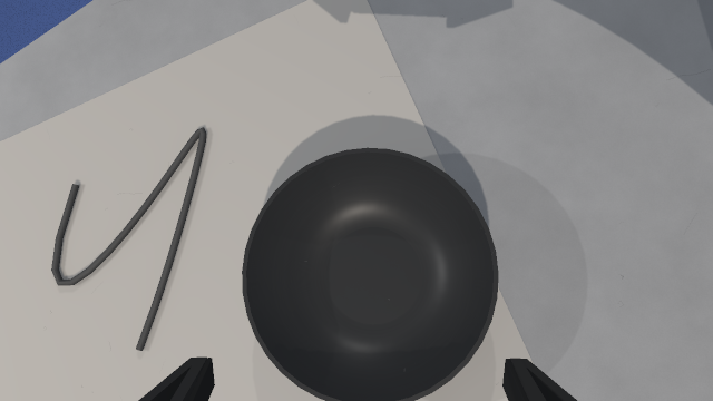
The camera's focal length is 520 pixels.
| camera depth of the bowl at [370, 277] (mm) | 372 |
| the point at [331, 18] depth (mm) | 416 |
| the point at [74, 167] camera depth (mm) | 427 |
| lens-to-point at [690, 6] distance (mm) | 376 |
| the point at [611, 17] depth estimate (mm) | 383 |
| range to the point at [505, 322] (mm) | 357 |
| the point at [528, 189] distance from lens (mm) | 371 |
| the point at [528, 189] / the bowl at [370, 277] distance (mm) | 129 |
